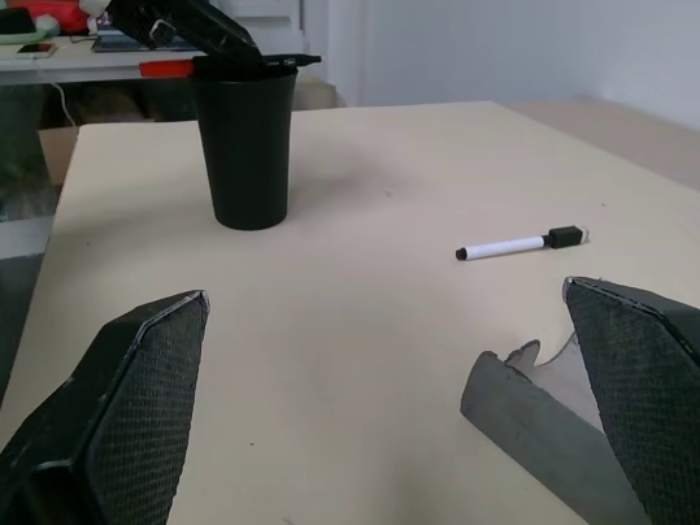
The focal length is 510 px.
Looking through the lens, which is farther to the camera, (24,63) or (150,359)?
(24,63)

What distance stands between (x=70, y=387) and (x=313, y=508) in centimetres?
15.7

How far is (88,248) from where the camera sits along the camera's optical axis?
0.364m

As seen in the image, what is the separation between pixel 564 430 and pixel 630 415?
0.130 meters

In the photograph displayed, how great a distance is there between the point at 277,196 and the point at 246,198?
0.082ft

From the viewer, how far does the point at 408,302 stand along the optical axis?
1.056 feet

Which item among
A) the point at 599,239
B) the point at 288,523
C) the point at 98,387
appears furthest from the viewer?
the point at 599,239

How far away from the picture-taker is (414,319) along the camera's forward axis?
1.004 ft

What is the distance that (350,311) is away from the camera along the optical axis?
1.019ft

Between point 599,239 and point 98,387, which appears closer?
point 98,387

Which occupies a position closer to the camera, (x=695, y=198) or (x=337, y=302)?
(x=337, y=302)

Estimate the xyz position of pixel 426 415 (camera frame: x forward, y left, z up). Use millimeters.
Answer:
(240, -36, -72)

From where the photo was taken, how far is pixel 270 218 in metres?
0.395

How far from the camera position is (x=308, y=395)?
9.73 inches

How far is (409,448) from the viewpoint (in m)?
0.223

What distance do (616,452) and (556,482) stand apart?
14.0 cm

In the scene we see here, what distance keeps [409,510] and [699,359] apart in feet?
0.514

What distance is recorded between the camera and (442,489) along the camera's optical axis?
0.207 m

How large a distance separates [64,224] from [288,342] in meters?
0.231

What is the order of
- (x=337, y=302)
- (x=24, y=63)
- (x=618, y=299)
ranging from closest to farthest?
(x=618, y=299), (x=337, y=302), (x=24, y=63)

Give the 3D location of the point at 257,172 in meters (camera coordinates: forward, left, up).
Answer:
(0.363, 0.065, 0.064)

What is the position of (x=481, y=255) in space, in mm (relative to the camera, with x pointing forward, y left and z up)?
(371, -94, 5)

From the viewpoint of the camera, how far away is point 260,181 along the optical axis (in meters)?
0.369
